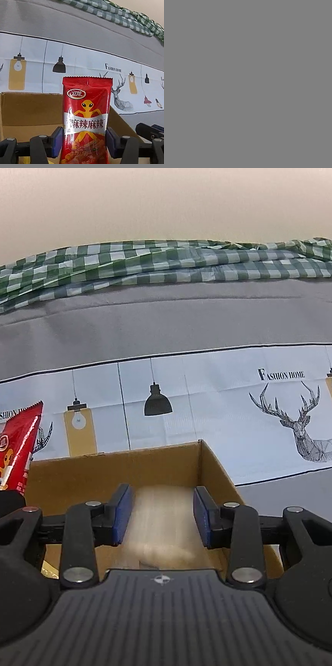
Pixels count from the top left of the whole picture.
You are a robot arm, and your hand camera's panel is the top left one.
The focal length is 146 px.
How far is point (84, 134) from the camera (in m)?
0.143
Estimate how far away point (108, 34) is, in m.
0.688
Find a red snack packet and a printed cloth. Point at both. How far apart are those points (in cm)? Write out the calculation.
Red snack packet: pixel (86, 125), depth ≈ 14.6 cm
Printed cloth: pixel (89, 58), depth ≈ 64.8 cm
Offset in the image plane ≈ 19.8 cm
Depth offset = 64.8 − 14.6 = 50.2 cm
Straight-line distance = √(offset in the image plane² + depth offset²) = √(19.8² + 50.2²) = 54.0 cm
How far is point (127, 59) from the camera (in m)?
0.801
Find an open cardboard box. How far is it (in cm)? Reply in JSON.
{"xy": [26, 111], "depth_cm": 32.7}
